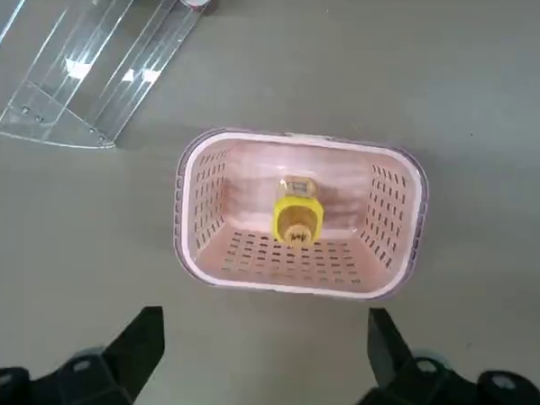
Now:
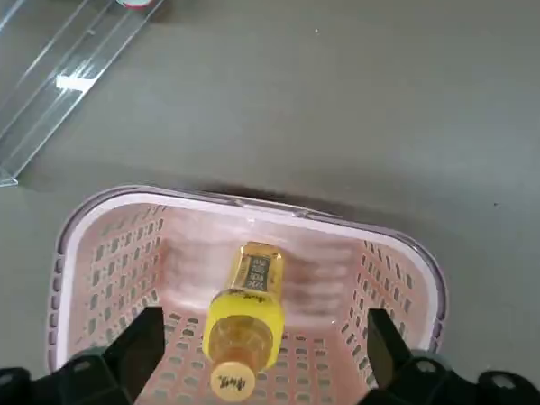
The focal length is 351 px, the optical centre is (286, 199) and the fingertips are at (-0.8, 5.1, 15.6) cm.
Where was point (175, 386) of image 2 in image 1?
[250, 267]
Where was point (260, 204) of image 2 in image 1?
[301, 133]
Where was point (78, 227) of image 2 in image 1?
[191, 156]
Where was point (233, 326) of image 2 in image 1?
[292, 211]
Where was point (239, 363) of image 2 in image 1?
[301, 225]
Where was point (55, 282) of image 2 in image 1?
[177, 194]
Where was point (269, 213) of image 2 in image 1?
[308, 139]
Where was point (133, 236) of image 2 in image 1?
[211, 171]
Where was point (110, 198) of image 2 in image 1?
[208, 138]
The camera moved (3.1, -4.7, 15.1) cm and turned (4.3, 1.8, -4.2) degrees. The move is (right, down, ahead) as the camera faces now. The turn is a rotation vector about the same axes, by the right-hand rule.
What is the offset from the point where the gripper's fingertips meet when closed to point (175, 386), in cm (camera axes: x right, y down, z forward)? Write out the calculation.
In image 1: (250, 267)
Lens distortion: small
Corrected for the turn = (250, 267) rotated by (-4.3, -1.8, 4.2) degrees = (232, 292)
Parallax in y = 292 - 386 = -94 px
Pixels from centre = 292 - 199 = 93 px
Depth = (focal length * move down - pixels from centre * move ahead) / parallax = (351 * (-4.7) - 93 * 15.1) / (-94) = (-1649.7 - 1404.3) / (-94) = -3054 / (-94) = 32.5 cm
Right of the camera: about -10.4 cm
Down from the camera: about 17.5 cm
From the fingertips = (right, down, depth) - fingertips = (-10.4, 17.5, 32.5) - (-0.8, 5.1, 15.6) = (-9.6, 12.4, 16.9) cm
Between the fingers? no
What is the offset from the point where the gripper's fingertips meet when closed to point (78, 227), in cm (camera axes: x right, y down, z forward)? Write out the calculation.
In image 1: (191, 156)
Lens distortion: small
Corrected for the turn = (191, 156) rotated by (-4.3, -1.8, 4.2) degrees = (182, 175)
Parallax in x = 182 - 78 = 104 px
Pixels from centre = 182 - 286 = -104 px
Depth = (focal length * move right - pixels from centre * move ahead) / parallax = (351 * 3.1 - (-104) * 15.1) / 104 = (1088.1 - (-1570.4)) / 104 = 2658.5 / 104 = 25.6 cm
Right of the camera = (x - centre x) * depth / focal length = (78 - 286) * 25.6 / 351 = -15.2 cm
Down from the camera = (y - centre y) * depth / focal length = (227 - 199) * 25.6 / 351 = 2.0 cm
From the fingertips = (right, down, depth) - fingertips = (-15.2, 2.0, 25.6) - (-0.8, 5.1, 15.6) = (-14.4, -3.1, 10.0) cm
Between the fingers? no
